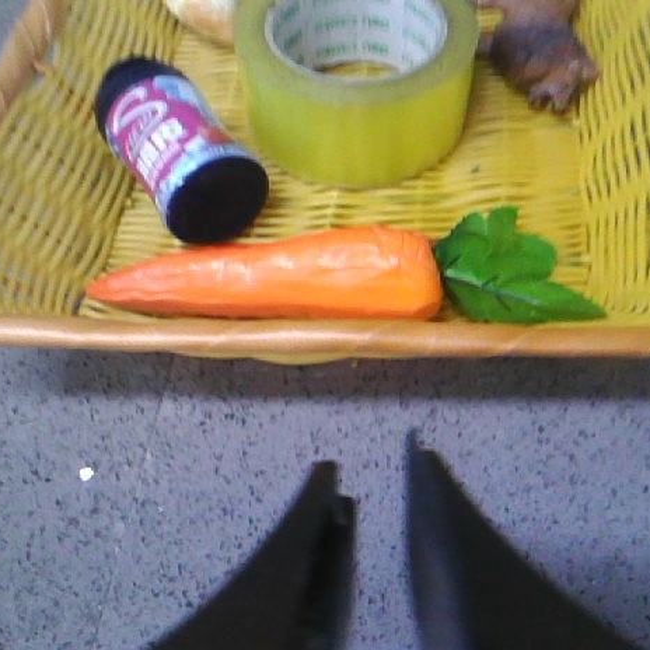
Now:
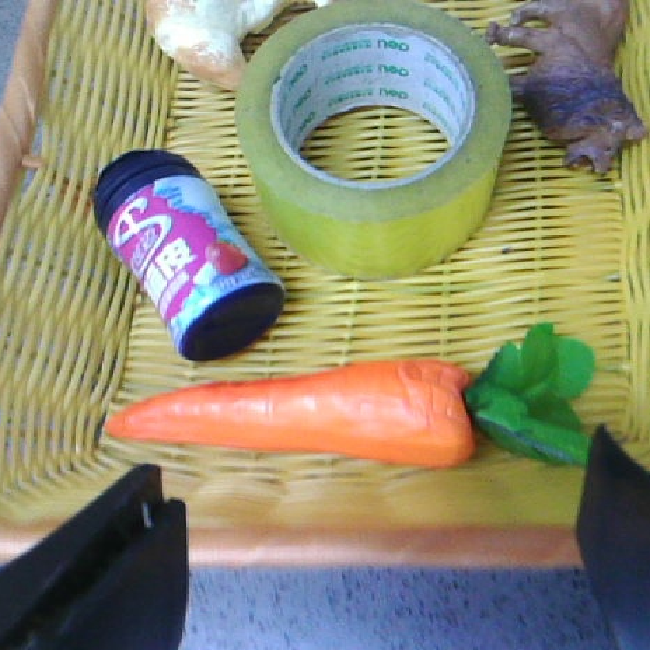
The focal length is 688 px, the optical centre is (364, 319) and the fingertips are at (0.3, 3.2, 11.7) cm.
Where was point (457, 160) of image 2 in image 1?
[431, 67]
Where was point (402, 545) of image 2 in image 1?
[370, 329]
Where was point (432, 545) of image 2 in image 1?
[398, 330]
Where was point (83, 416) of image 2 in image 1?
[65, 285]
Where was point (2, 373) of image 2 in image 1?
out of view
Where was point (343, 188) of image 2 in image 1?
[328, 80]
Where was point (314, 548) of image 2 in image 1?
[284, 333]
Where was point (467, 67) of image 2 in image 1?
[441, 3]
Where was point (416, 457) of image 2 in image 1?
[386, 303]
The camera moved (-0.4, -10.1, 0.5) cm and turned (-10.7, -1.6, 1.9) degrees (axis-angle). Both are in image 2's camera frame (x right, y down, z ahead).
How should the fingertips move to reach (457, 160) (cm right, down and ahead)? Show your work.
Match in image 1: (431, 67)
Lens distortion: small
With the camera's turn undone = (431, 67) rotated by (10.7, 1.6, -1.9) degrees = (446, -95)
Parallax in y = -95 - 160 = -255 px
Pixels from centre = -95 - 319 = -414 px
Depth = (focal length · move down - pixels from centre · move ahead) / parallax = (688 · (-10.1) - (-414) · 0.5) / (-255) = (-6948.8 - (-207)) / (-255) = -6741.8 / (-255) = 26.4 cm
Right of the camera = (x - centre x) · depth / focal length = (457 - 364) · 26.4 / 688 = 3.6 cm
Down from the camera = (y - centre y) · depth / focal length = (160 - 319) · 26.4 / 688 = -6.1 cm
From the fingertips = (right, down, depth) - fingertips = (3.6, -6.1, 26.4) - (0.3, 3.2, 11.7) = (3.3, -9.3, 14.7) cm
Would the fingertips close on that exact spot? no
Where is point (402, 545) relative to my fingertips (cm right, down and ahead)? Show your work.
Match in image 1: (370, 329)
Lens distortion: small
With the camera's turn undone = (370, 329) rotated by (10.7, 1.6, -1.9) degrees = (388, 199)
Parallax in y = 199 - 545 = -346 px
Pixels from centre = 199 - 319 = -120 px
Depth = (focal length · move down - pixels from centre · move ahead) / parallax = (688 · (-10.1) - (-120) · 0.5) / (-346) = (-6948.8 - (-60)) / (-346) = -6888.8 / (-346) = 19.9 cm
Right of the camera = (x - centre x) · depth / focal length = (402 - 364) · 19.9 / 688 = 1.1 cm
Down from the camera = (y - centre y) · depth / focal length = (545 - 319) · 19.9 / 688 = 6.5 cm
From the fingertips = (right, down, depth) - fingertips = (1.1, 6.5, 19.9) - (0.3, 3.2, 11.7) = (0.8, 3.3, 8.2) cm
Would the fingertips close on that exact spot? no
